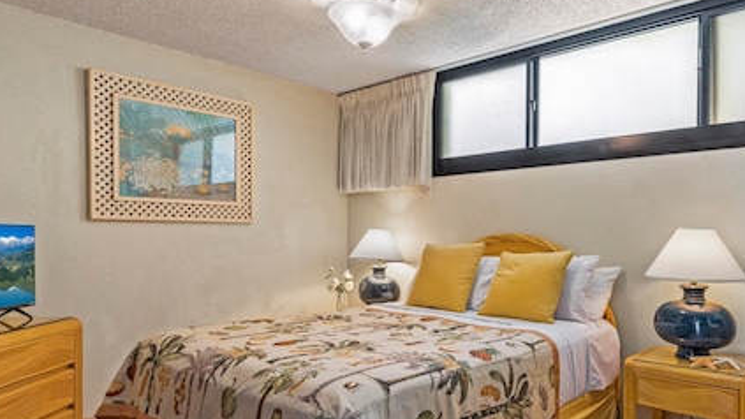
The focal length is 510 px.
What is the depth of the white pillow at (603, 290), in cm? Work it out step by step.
Endpoints: (610, 266), (590, 320)
Physical size ≈ 32.2 cm
Apparent size = √((610 - 590)² + (320 - 266)²) = 58 px
Distance = focal length · physical size / apparent size = 510 · 32.2 / 58 = 283.1 cm
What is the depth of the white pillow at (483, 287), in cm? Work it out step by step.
Endpoints: (491, 255), (475, 311)
Physical size ≈ 36.1 cm
Apparent size = √((491 - 475)² + (311 - 255)²) = 58 px
Distance = focal length · physical size / apparent size = 510 · 36.1 / 58 = 317.4 cm
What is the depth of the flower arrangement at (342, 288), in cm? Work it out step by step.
Endpoints: (344, 269), (344, 309)
Physical size ≈ 34.7 cm
Apparent size = 309 - 269 = 40 px
Distance = focal length · physical size / apparent size = 510 · 34.7 / 40 = 442.4 cm
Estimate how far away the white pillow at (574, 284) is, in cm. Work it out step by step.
Endpoints: (585, 255), (570, 320)
Physical size ≈ 36.8 cm
Apparent size = √((585 - 570)² + (320 - 255)²) = 67 px
Distance = focal length · physical size / apparent size = 510 · 36.8 / 67 = 280.1 cm
